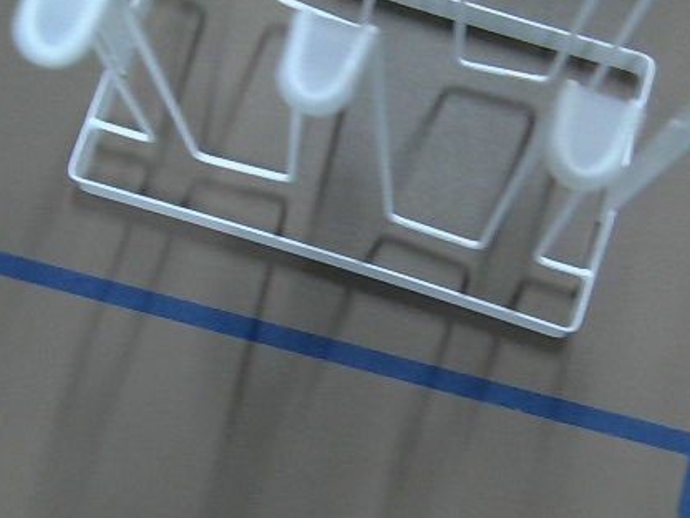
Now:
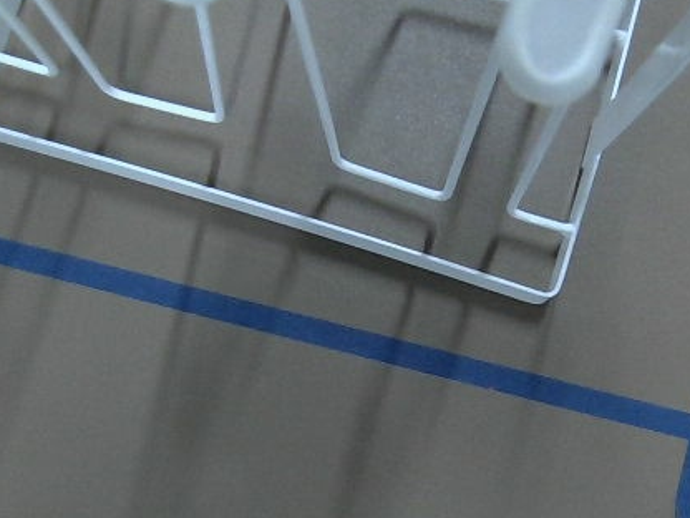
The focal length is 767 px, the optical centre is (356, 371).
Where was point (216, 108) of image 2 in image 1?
[289, 171]
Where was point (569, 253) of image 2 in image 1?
[587, 294]
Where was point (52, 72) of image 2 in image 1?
[150, 138]
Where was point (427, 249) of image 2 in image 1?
[463, 290]
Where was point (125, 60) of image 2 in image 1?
[208, 128]
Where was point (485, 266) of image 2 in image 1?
[513, 304]
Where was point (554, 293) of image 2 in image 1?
[574, 328]
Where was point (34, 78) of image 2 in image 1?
[132, 143]
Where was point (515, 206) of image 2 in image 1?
[540, 254]
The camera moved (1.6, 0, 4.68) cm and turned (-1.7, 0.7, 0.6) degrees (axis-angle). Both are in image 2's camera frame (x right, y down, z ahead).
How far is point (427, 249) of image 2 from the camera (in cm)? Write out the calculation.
Match in image 1: (463, 290)
Lens distortion: small
Corrected for the turn = (463, 290) rotated by (1.7, -0.7, -0.6) degrees = (453, 266)
Shift in x = 453 − 427 = 26 px
Pixels from centre = 453 − 356 = 97 px
Depth = (focal length × move right − pixels from centre × move ahead) ÷ shift = (767 × 1.6 − 97 × 4.68) ÷ 26 = (1227.2 − 453.96) ÷ 26 = 773.24 ÷ 26 = 29.7 cm
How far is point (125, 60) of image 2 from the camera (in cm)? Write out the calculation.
Match in image 1: (208, 128)
Lens distortion: small
Corrected for the turn = (208, 128) rotated by (1.7, -0.7, -0.6) degrees = (194, 104)
Shift in x = 194 − 125 = 69 px
Pixels from centre = 194 − 356 = -162 px
Depth = (focal length × move right − pixels from centre × move ahead) ÷ shift = (767 × 1.6 − (-162) × 4.68) ÷ 69 = (1227.2 − (-758.16)) ÷ 69 = 1985.36 ÷ 69 = 28.8 cm
